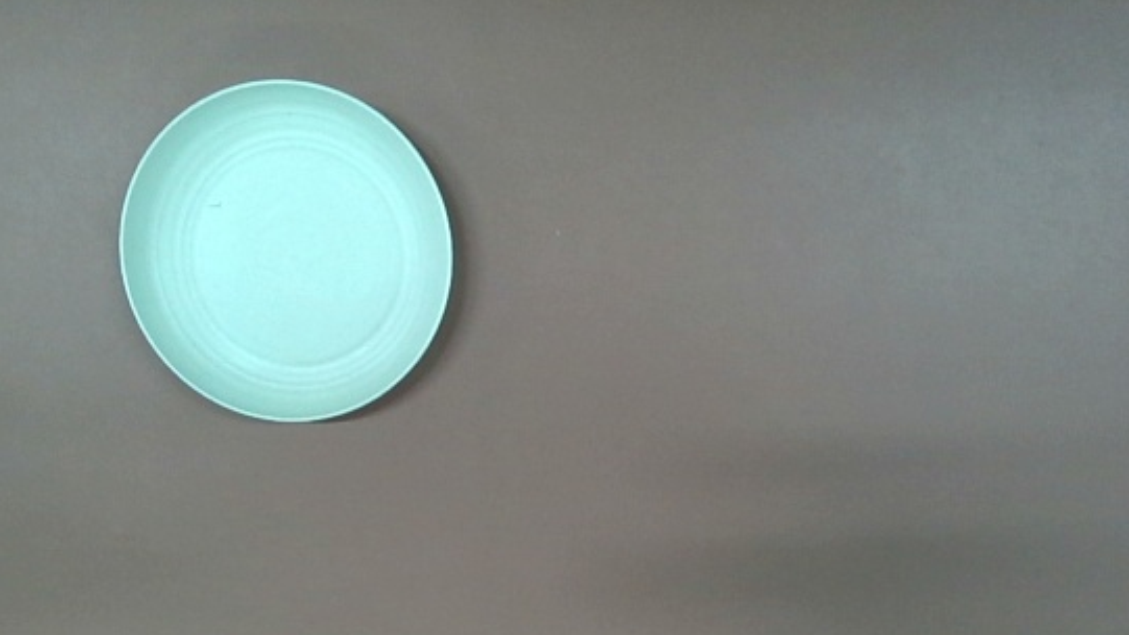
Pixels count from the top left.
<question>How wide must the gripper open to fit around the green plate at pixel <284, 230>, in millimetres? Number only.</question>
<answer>229</answer>
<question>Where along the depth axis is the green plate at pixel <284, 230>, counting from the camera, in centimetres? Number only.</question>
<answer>56.4</answer>
